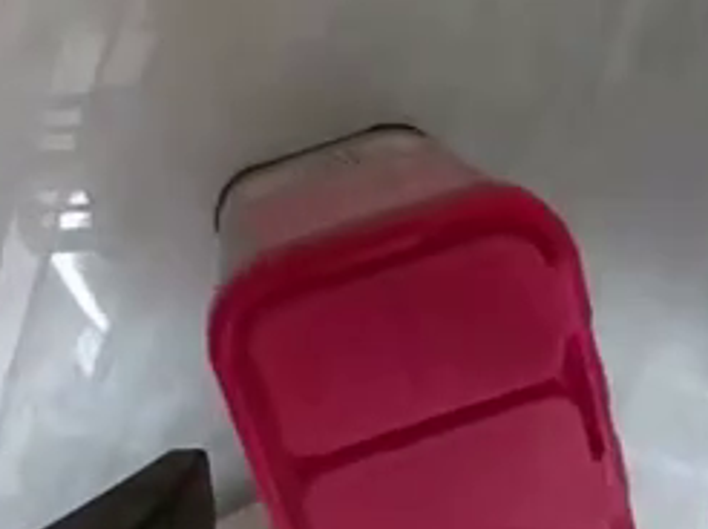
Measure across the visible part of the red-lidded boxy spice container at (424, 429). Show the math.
Physical span ≈ 4.4 cm
Edges: (247, 454), (589, 334)
Span in the image = √((589 − 247)² + (454 − 334)²) = 362 px
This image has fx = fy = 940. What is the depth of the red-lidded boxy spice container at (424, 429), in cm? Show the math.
Depth = focal length × physical span / span in the image = 940 × 4.4 / 362 = 11.4 cm
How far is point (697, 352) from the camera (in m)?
0.215
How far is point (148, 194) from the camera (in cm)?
18.5
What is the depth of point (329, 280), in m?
0.107
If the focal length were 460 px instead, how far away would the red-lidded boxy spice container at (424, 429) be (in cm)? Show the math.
Depth = focal length × physical span / span in the image = 460 × 4.4 / 362 = 5.6 cm
